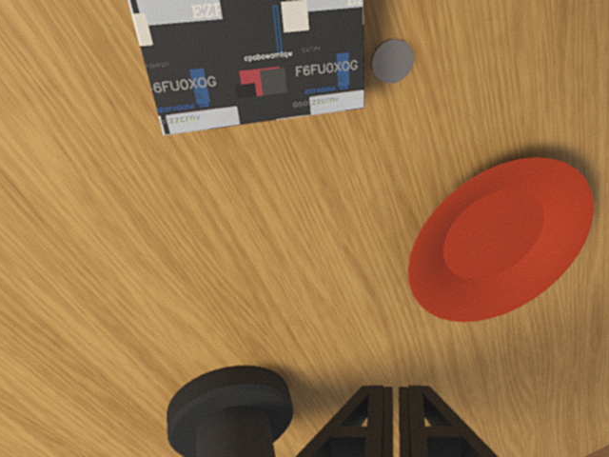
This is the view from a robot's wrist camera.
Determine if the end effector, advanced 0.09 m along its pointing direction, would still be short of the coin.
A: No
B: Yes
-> B
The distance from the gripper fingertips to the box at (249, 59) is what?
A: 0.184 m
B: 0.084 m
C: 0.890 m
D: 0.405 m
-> A
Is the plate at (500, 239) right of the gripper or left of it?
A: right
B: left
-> A
